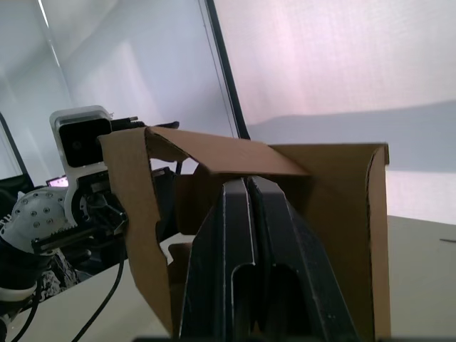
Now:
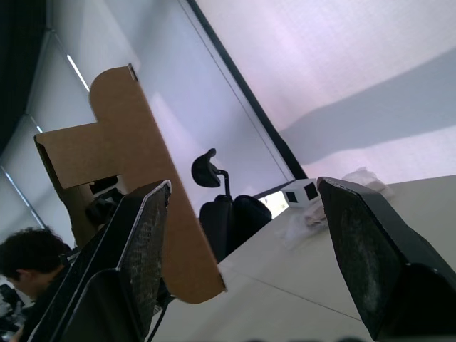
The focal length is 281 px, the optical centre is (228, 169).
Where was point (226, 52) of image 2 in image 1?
[220, 25]
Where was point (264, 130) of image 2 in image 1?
[234, 118]
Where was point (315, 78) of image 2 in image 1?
[301, 85]
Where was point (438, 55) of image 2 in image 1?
[418, 106]
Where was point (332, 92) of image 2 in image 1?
[312, 105]
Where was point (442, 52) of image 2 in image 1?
[422, 104]
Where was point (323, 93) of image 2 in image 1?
[304, 103]
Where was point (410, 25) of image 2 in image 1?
[406, 69]
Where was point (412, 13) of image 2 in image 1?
[412, 59]
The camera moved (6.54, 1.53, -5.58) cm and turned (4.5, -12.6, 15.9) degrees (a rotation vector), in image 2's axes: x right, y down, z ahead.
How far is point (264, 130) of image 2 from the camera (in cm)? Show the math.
Same point in image 1: (234, 118)
Lens distortion: small
Corrected for the turn = (234, 118) rotated by (-4.5, 12.6, -15.9) degrees = (284, 131)
Disparity in x = 284 − 264 = 20 px
Pixels from centre = 284 − 228 = 56 px
Depth = (focal length × move right − pixels from centre × move ahead) ÷ disparity = (281 × 6.54 − 56 × (-5.58)) ÷ 20 = (1837.74 − (-312.48)) ÷ 20 = 2150.22 ÷ 20 = 107.5 cm
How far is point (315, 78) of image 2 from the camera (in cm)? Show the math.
Same point in image 1: (301, 85)
Lens distortion: small
Corrected for the turn = (301, 85) rotated by (-4.5, 12.6, -15.9) degrees = (343, 77)
Disparity in x = 343 − 315 = 28 px
Pixels from centre = 343 − 228 = 115 px
Depth = (focal length × move right − pixels from centre × move ahead) ÷ disparity = (281 × 6.54 − 115 × (-5.58)) ÷ 28 = (1837.74 − (-641.7)) ÷ 28 = 2479.44 ÷ 28 = 88.6 cm
